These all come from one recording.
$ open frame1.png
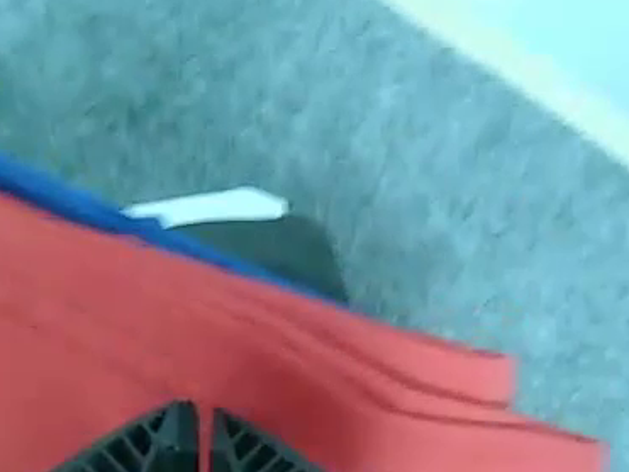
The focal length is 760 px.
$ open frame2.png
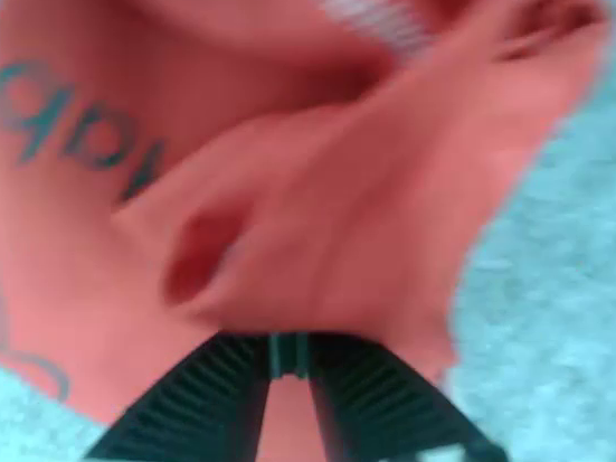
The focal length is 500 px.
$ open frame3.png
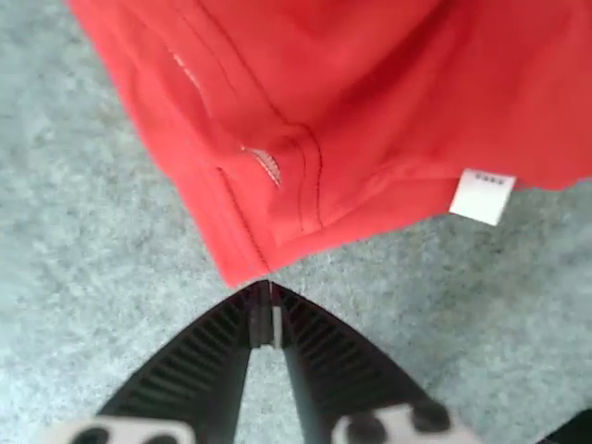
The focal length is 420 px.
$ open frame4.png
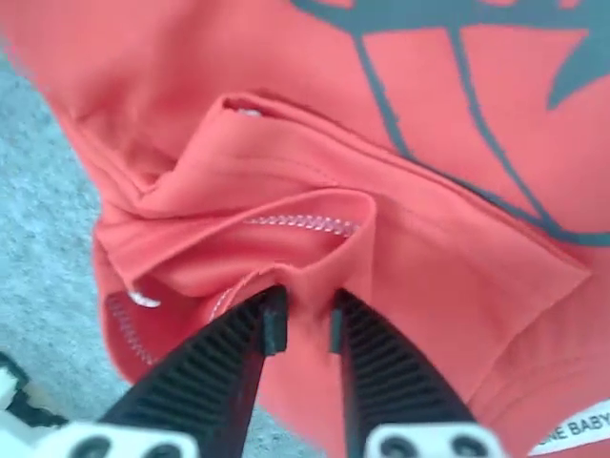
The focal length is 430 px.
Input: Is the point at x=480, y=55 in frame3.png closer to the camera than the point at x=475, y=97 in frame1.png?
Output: Yes.
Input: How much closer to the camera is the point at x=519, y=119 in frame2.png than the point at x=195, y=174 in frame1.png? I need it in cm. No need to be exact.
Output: 11
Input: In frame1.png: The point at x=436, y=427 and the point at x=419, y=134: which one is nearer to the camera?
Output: point at x=436, y=427
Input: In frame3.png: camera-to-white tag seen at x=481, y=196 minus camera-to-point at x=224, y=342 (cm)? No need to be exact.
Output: 5
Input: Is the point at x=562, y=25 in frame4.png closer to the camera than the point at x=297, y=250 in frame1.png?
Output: Yes.
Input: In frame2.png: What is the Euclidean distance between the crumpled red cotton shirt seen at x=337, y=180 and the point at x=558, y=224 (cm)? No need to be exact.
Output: 7
